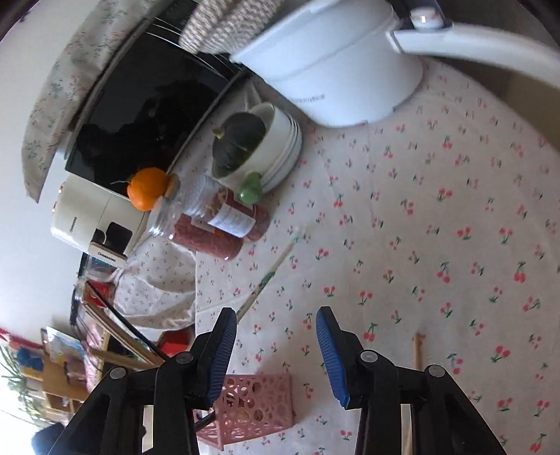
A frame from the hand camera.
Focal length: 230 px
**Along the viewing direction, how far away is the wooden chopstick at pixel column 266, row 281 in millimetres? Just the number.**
327

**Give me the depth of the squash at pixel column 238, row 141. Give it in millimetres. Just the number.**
347

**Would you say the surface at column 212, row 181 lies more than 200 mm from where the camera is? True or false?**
true

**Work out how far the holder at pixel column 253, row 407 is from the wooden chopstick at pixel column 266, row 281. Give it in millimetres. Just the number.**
179

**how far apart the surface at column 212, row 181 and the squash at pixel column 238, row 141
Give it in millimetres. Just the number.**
88

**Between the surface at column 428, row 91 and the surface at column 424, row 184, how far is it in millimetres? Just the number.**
165

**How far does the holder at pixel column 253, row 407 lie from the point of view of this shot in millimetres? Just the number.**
181

